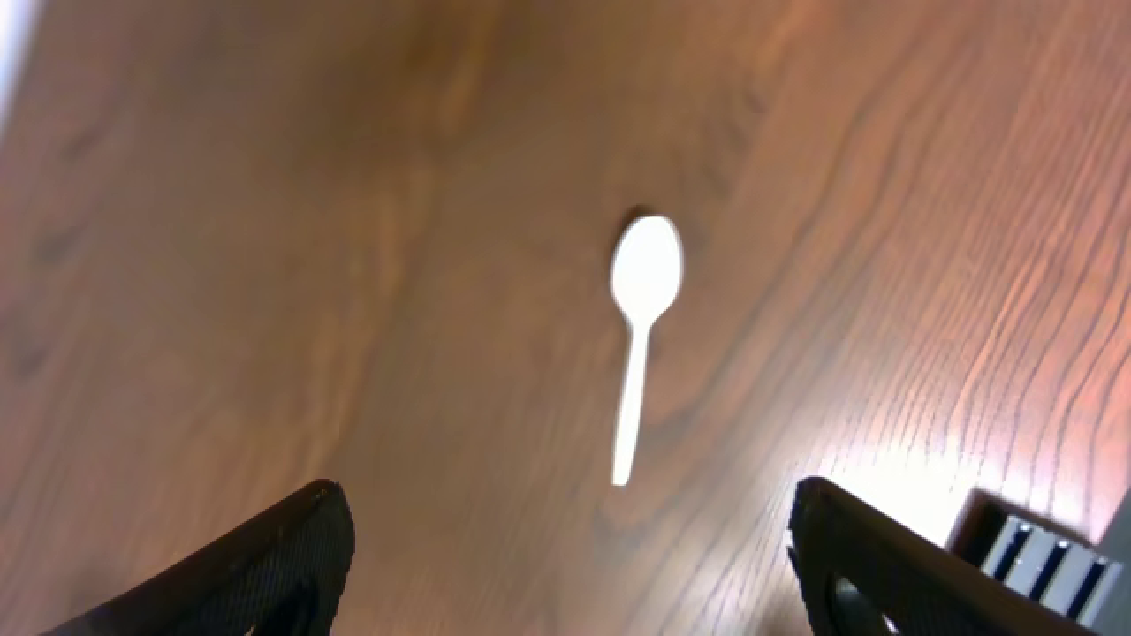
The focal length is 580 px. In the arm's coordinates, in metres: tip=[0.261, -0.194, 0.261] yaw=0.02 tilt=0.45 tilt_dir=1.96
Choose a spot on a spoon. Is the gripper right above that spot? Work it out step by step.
Spoon: at (645, 276)
Spot straight below the gripper: (635, 367)
Offset right in the image ≈ 0.006 m
Offset up in the image ≈ 0.056 m
Image right, in the arm's axes = (cos(yaw), sin(yaw)) = (cos(0.02), sin(0.02)) = (1.000, 0.020)
Image up, in the arm's axes = (-sin(yaw), cos(yaw)) = (-0.020, 1.000)
Move = offset right * image right + offset up * image up = 0.006 * (1.000, 0.020) + 0.056 * (-0.020, 1.000) = (0.005, 0.056) m
Target = tip + move = (0.261, -0.194) + (0.005, 0.056) = (0.266, -0.138) m
Length of the move = sqrt(0.005^2 + 0.056^2) = 0.056 m
Lined up (within 0.02 m)? 0.056 >= 0.02, so no
